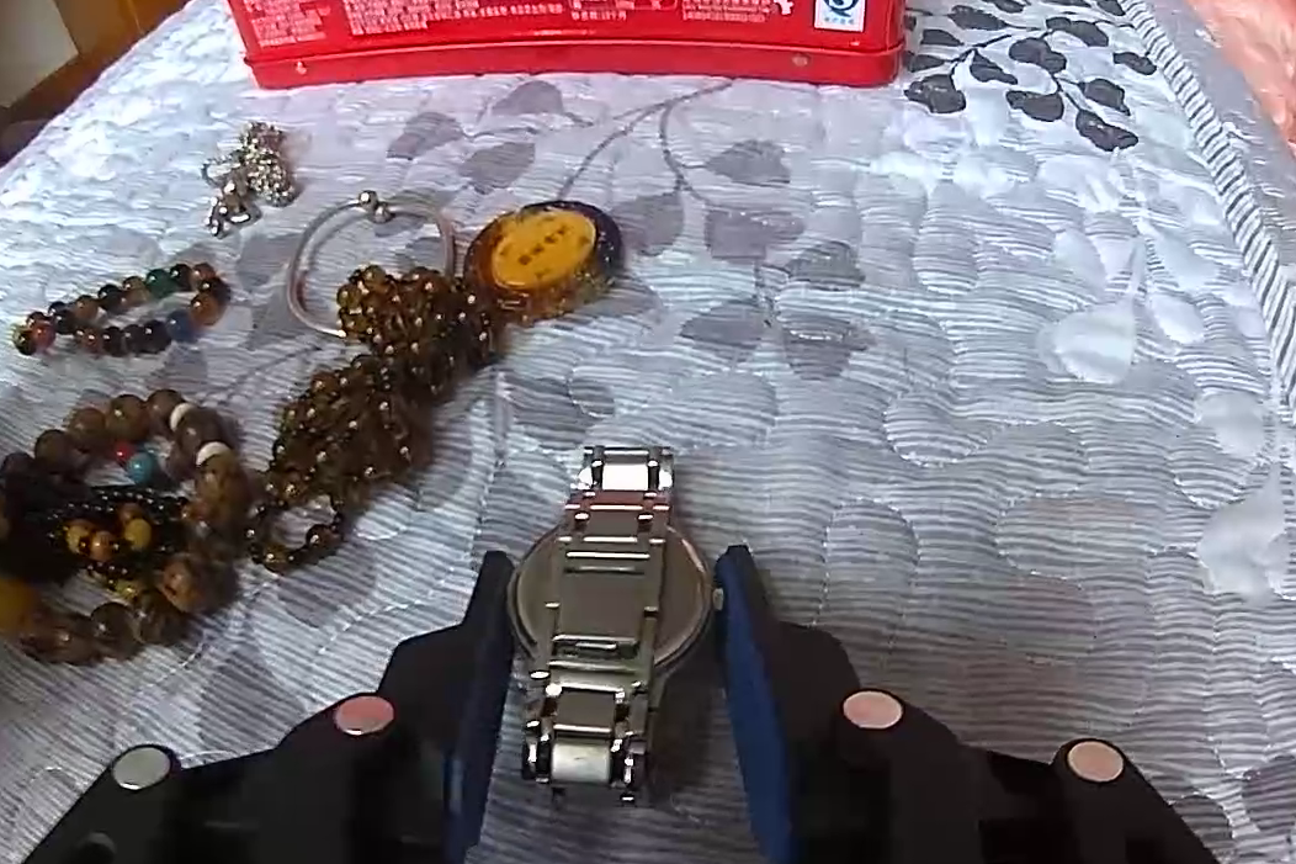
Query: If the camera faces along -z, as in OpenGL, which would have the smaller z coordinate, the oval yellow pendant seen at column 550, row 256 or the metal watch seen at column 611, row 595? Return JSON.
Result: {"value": "the oval yellow pendant"}
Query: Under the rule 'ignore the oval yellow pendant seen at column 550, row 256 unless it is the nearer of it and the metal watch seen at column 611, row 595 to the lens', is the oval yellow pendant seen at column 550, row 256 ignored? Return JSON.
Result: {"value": "yes"}
